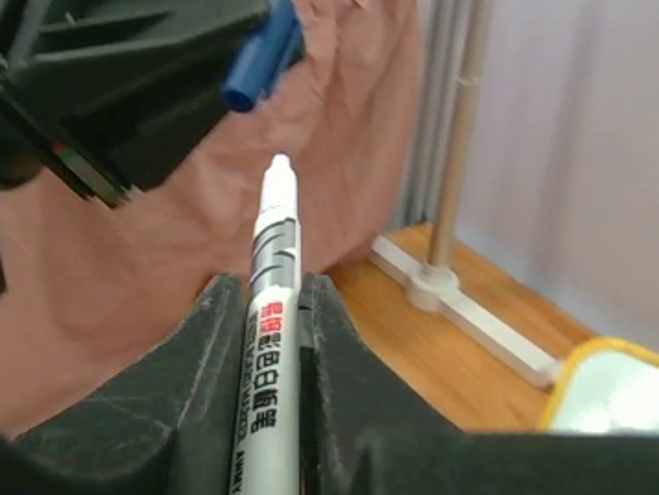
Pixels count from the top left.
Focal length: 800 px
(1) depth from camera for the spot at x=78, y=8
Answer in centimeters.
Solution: 27.5 centimeters from the camera.
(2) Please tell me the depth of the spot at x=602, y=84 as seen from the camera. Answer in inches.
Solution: Depth: 32.1 inches.
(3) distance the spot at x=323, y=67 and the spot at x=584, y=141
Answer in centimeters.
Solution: About 33.5 centimeters apart.
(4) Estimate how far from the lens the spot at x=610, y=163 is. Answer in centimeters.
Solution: 83.1 centimeters from the camera.
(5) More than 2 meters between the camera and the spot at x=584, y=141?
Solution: No.
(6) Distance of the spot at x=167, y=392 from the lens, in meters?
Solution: Its depth is about 0.092 meters.
